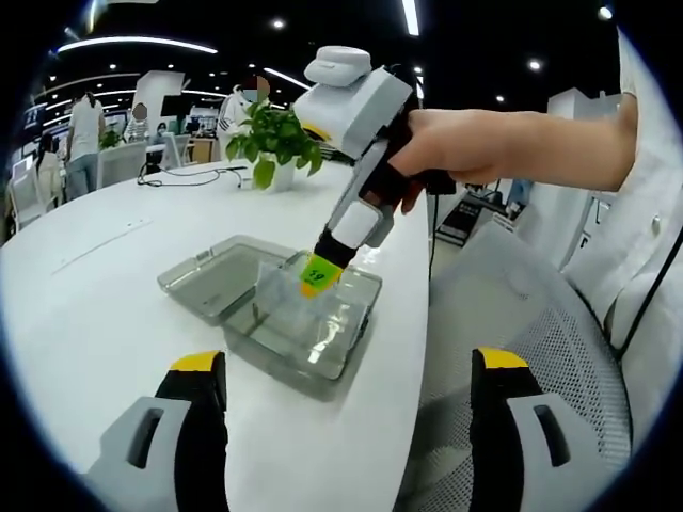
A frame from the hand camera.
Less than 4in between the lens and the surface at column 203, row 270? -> No.
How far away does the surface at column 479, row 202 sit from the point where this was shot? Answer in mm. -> The surface at column 479, row 202 sits about 2538mm away.
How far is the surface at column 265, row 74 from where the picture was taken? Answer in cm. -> Estimated at 365.2cm.
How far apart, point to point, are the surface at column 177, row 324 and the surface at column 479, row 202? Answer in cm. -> 315.0cm or so.
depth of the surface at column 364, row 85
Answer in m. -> About 0.115m.
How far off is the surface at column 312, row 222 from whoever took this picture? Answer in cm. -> The camera is 52.3cm from the surface at column 312, row 222.
